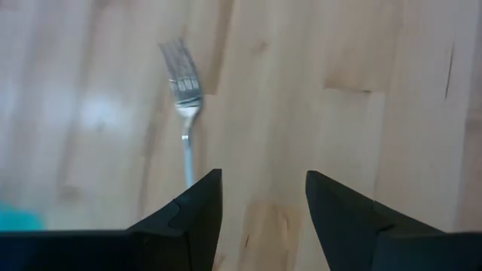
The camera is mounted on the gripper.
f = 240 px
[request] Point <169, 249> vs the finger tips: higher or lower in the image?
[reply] In the image, point <169, 249> appears lower than the finger tips.
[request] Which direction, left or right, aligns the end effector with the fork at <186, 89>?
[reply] Left!
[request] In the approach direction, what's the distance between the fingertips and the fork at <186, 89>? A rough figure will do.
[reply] Roughly 0.13 meters ahead of the tips.
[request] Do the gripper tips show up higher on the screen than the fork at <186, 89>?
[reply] No.
